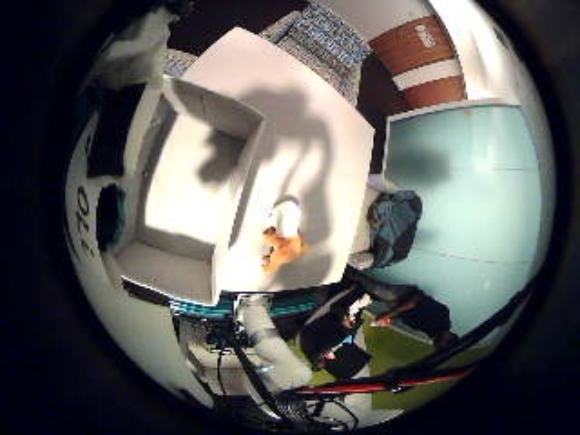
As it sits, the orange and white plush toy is three inches tall.
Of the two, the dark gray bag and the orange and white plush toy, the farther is the dark gray bag.
